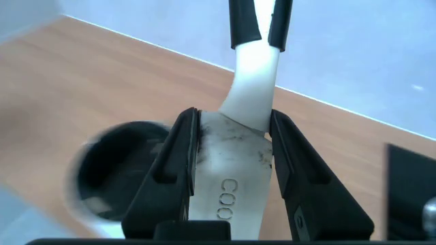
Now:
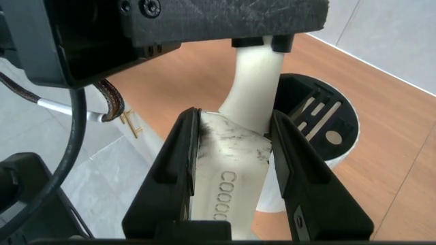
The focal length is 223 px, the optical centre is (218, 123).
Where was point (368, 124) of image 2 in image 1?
hidden
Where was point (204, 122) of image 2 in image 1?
moved
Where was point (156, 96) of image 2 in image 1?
[40, 159]
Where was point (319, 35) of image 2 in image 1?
[210, 62]
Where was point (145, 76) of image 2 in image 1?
[28, 138]
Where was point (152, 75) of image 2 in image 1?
[36, 136]
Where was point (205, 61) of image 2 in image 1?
[98, 108]
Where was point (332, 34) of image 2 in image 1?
[219, 59]
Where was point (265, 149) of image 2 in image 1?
moved
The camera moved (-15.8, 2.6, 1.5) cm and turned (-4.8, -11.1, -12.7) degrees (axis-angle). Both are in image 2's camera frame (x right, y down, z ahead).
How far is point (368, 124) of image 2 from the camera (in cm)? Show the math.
Match in image 1: hidden, so can't triangulate
Estimated depth ≈ 53.8 cm
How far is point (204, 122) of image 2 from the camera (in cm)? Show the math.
Match in image 1: it moved, so can't triangulate
Estimated depth ≈ 13.7 cm
